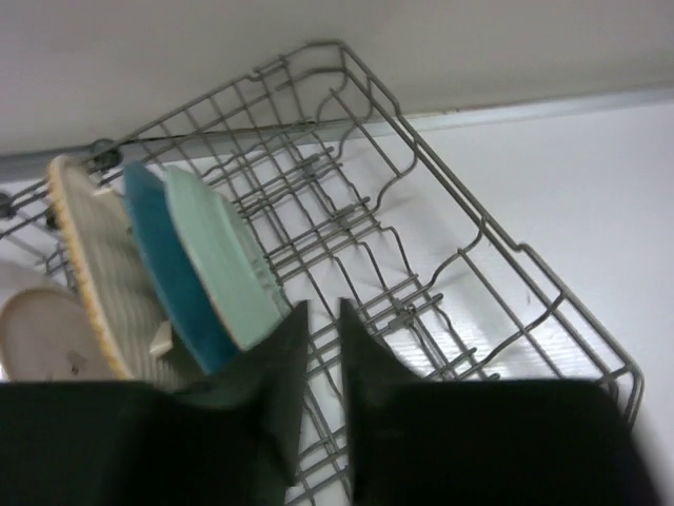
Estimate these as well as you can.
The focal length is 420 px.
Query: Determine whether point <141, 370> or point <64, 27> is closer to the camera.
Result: point <141, 370>
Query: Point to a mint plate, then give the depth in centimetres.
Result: <216, 257>, 22.5 cm
